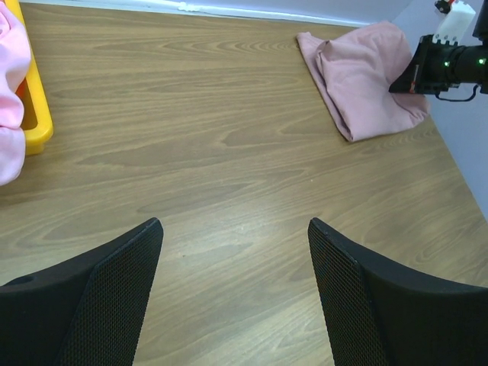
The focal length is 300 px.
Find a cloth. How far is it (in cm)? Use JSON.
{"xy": [354, 68], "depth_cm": 57.2}
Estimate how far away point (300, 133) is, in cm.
50.5
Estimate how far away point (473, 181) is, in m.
0.669
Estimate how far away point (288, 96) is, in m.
0.525
